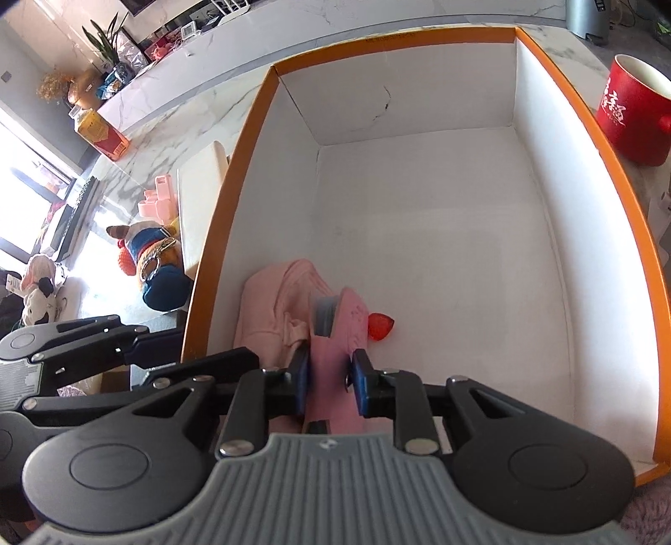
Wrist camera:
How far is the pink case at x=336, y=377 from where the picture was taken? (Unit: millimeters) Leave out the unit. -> 130
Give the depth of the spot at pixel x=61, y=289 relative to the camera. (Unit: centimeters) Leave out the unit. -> 46.0
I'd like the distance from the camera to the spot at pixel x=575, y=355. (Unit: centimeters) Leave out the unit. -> 16.3
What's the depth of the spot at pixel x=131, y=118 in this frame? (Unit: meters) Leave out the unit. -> 1.733
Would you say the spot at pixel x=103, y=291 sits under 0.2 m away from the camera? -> Nope
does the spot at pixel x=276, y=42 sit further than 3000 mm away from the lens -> Nope
